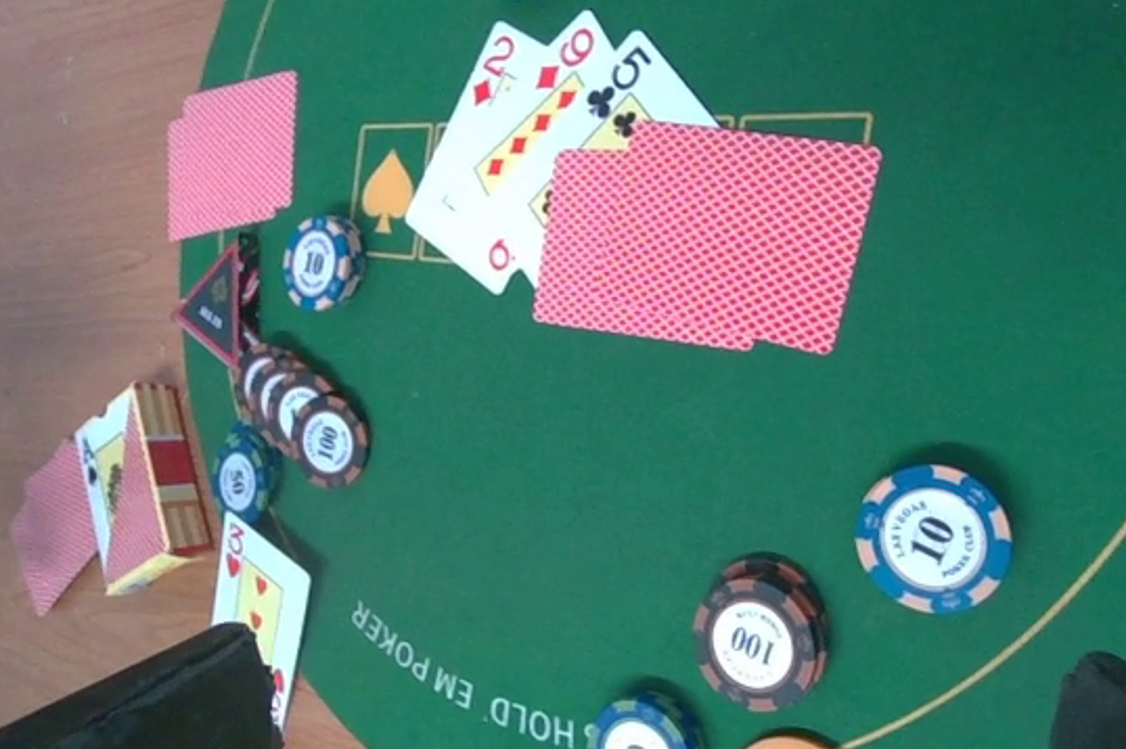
The distance from the blue chip at <932, 532> to the red-backed card at <792, 197> is 10.8 centimetres.
Width-wise, the blue chip at <932, 532> comes in at 4.1 centimetres.
The distance from the camera to the face-up card at <262, 595> is 37.1 centimetres.
